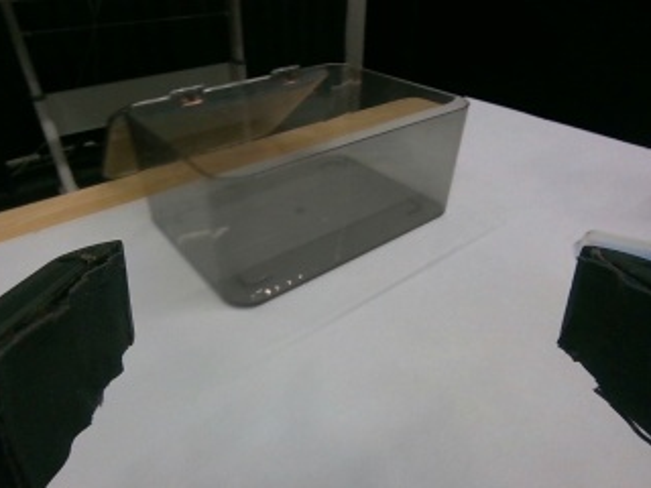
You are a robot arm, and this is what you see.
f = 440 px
A string stretched from the box at x=302, y=184 to the spot at pixel x=534, y=362 would measure 6.9 inches.
From the camera's viewpoint, the farther of the spot at pixel x=68, y=125 and the box at x=302, y=184 is the spot at pixel x=68, y=125.
Comparing the spot at pixel x=452, y=391 with the spot at pixel x=424, y=468, the nearer to the camera is the spot at pixel x=424, y=468.
The camera's distance to the spot at pixel x=33, y=43 comes out to 57.3 inches.
The depth at the spot at pixel x=570, y=255 is 14.1 inches.
The z-distance from the camera to the spot at pixel x=534, y=362 is 10.6 inches.
In this image, the depth of the spot at pixel x=418, y=405 is roughly 9.5 inches.
